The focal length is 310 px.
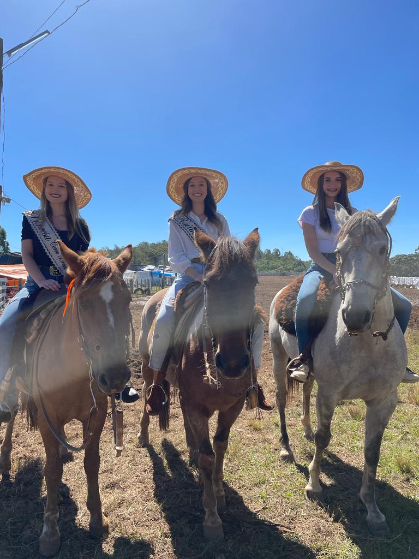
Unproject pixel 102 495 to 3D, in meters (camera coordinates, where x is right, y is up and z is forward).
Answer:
(-1.20, -2.42, 3.43)

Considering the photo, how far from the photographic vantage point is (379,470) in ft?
12.5

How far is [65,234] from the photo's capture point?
3.83m

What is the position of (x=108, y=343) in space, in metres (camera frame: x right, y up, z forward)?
(-0.76, -0.48, 2.30)

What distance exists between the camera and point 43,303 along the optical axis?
3.40 metres

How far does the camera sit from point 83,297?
2412 millimetres

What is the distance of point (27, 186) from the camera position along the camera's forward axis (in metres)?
3.97

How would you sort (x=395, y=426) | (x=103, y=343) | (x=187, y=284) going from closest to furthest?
(x=103, y=343), (x=187, y=284), (x=395, y=426)

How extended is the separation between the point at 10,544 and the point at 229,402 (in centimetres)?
238

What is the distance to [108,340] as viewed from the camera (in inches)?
90.5

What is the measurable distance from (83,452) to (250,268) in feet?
11.9

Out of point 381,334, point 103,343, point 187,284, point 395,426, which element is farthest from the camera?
point 395,426

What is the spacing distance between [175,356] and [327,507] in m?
2.26

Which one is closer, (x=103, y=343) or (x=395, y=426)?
(x=103, y=343)

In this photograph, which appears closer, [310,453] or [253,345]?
[253,345]

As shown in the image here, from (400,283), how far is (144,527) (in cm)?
4826

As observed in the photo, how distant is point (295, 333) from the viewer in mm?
3994

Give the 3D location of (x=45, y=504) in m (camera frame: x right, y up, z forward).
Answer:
(-1.78, -2.44, 3.32)

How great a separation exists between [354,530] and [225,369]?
7.33 feet

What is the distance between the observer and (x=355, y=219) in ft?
9.29

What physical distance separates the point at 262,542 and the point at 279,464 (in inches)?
49.5

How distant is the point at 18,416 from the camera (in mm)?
5488

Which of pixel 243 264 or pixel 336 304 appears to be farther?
pixel 336 304
